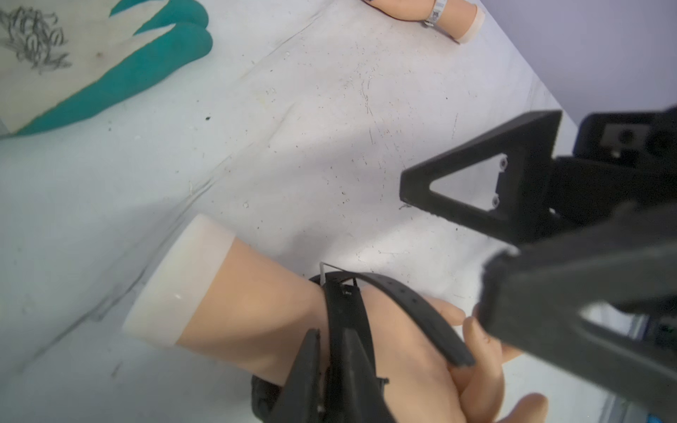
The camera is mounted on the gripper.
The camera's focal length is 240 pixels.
A string stretched from the point at (59, 79) to the black watch @ (343, 319) would measure 0.216 m.
From the point at (106, 293) to the point at (190, 35) it is 0.180 m.
The black watch @ (343, 319) sits 0.108 m from the camera.
The point at (59, 79) appears at a camera distance of 0.146 m.
